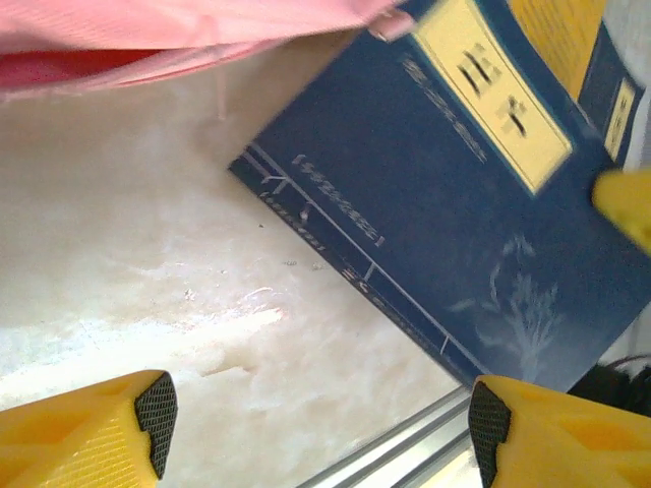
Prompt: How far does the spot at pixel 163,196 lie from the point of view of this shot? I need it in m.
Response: 0.150 meters

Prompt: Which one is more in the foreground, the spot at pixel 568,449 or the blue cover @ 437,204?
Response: The spot at pixel 568,449

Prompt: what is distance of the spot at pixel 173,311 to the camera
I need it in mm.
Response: 159 millimeters

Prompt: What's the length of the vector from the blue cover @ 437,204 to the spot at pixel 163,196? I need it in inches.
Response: 4.4 inches

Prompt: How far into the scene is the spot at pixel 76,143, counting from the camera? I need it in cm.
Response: 13.0 centimeters

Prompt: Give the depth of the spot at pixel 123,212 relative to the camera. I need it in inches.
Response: 5.6 inches

